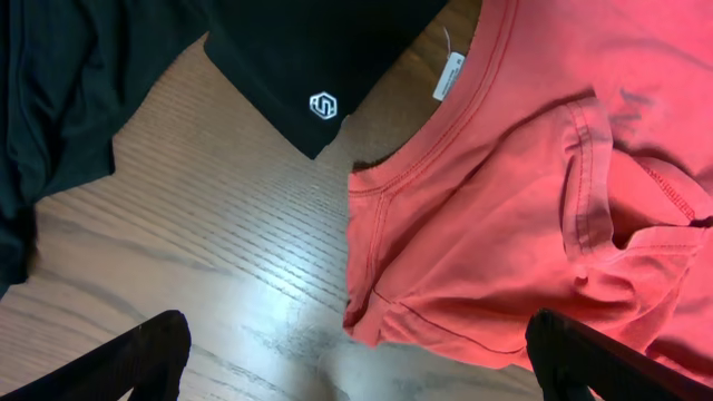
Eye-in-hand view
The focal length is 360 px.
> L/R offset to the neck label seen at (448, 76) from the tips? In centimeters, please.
right by 6.0 cm
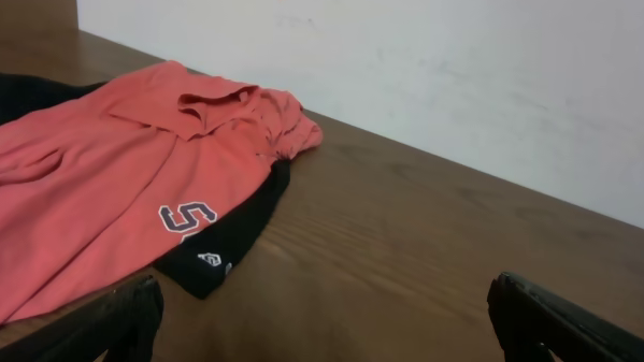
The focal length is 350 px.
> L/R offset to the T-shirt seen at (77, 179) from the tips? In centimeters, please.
left by 20.5 cm
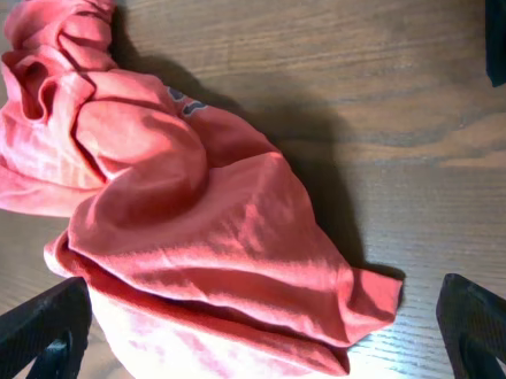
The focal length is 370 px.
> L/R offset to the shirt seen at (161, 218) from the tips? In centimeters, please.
left by 6.7 cm
